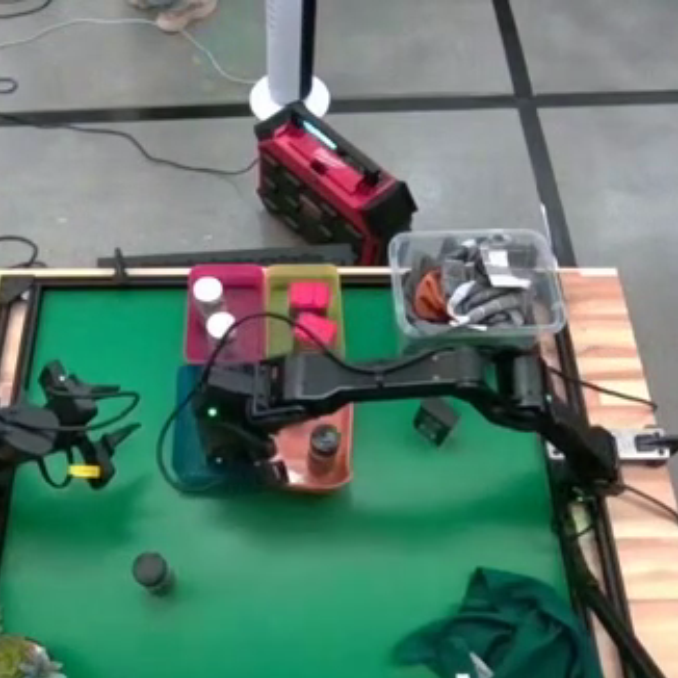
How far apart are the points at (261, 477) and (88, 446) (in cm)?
23.2
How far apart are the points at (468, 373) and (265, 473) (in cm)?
31.6
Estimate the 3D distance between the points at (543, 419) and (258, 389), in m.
0.319
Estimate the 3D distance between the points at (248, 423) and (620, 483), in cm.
54.1
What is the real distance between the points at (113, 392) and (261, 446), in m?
0.226
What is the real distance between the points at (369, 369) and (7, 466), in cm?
45.7
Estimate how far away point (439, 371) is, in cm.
71.2
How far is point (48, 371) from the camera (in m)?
0.889
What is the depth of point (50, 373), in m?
0.888
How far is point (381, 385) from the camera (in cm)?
72.5
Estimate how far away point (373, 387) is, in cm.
72.8
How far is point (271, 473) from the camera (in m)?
0.890
